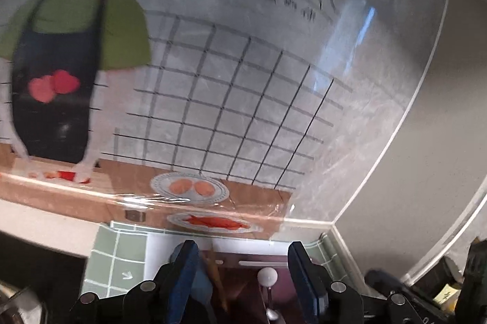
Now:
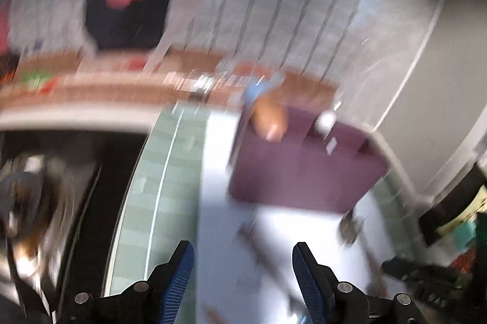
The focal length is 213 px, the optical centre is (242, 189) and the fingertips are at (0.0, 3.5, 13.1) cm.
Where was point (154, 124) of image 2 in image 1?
[92, 243]
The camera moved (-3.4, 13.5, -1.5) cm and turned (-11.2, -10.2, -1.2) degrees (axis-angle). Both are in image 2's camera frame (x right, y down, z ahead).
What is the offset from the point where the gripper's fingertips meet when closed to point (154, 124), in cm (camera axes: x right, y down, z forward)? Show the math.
Same point in image 1: (92, 243)
Lens distortion: too large to triangulate
Depth by eye ≈ 31.0 cm
Right of the camera ≈ -14.1 cm
Down from the camera ≈ -10.5 cm
From the fingertips = (right, down, depth) - fingertips = (-14.1, -10.5, 31.0) - (0.0, 3.5, 13.1) = (-14.1, -14.0, 17.9) cm
Is that point where the fingertips would close? no
